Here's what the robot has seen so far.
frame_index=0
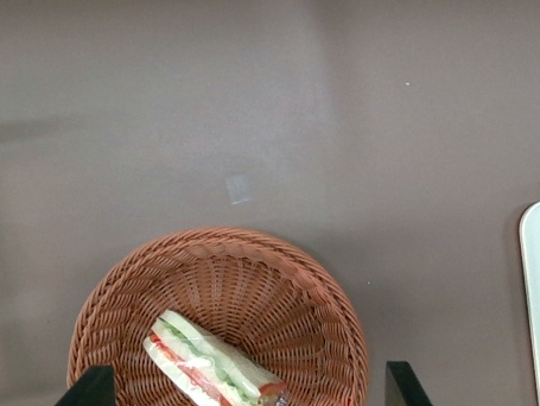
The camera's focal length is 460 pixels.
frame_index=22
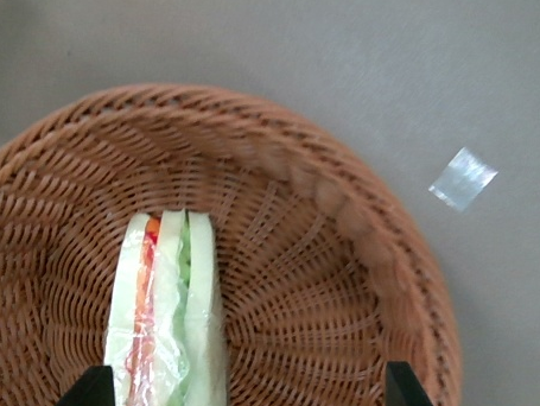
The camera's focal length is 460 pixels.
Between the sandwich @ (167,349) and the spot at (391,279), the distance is 11.8 cm.
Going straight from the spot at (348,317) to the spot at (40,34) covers 26.4 cm.
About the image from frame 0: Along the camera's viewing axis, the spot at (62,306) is 51.3 cm out.
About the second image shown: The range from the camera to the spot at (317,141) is 21.9 cm.
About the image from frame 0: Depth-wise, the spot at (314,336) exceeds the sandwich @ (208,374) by 8.2 cm.
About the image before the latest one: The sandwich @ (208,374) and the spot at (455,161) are 34.4 cm apart.
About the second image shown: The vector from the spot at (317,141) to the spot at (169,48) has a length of 12.6 cm.
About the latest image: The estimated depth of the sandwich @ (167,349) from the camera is 21.6 cm.
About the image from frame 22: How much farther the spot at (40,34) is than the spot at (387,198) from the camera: 8.2 cm.
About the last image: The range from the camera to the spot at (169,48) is 28.6 cm.
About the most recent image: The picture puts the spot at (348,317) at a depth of 27.3 cm.
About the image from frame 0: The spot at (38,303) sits 51.3 cm from the camera.
